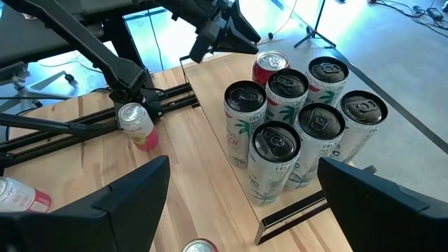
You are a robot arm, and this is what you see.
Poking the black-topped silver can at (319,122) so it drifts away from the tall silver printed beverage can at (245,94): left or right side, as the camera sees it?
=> left
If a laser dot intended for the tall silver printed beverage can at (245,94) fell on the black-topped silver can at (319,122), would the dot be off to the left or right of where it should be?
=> right
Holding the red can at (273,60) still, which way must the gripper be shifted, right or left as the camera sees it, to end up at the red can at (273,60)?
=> right
